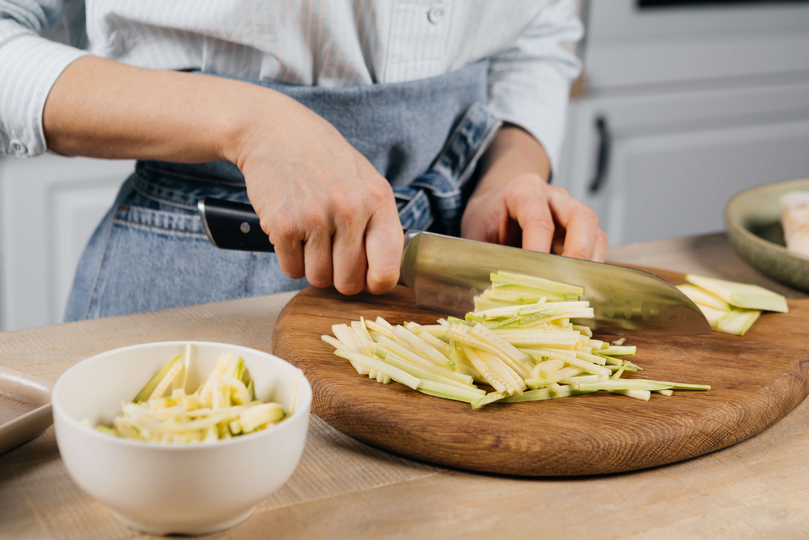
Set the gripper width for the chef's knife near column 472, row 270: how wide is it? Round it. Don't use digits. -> Four centimetres
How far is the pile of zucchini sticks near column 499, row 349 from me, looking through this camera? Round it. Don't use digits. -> Sixty-two centimetres
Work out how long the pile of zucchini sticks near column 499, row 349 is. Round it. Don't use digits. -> Twenty-two centimetres
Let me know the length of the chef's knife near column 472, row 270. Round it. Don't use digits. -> Thirty-three centimetres
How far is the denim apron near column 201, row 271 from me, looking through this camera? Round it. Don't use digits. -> Seventy-nine centimetres
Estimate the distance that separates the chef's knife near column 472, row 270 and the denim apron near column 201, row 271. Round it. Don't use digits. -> Twenty centimetres
